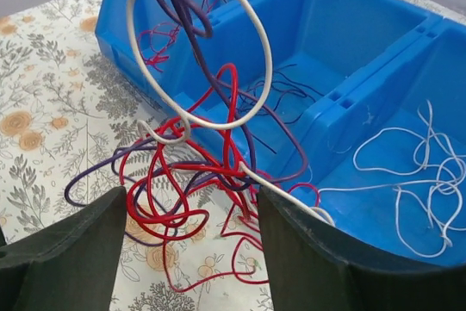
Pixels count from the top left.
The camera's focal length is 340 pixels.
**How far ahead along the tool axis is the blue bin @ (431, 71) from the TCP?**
20.8 cm

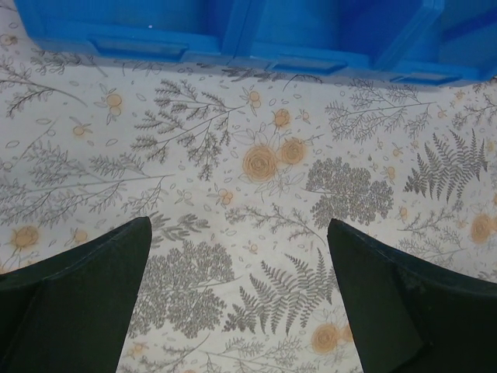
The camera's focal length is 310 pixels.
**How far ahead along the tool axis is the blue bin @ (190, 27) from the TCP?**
22.5 cm

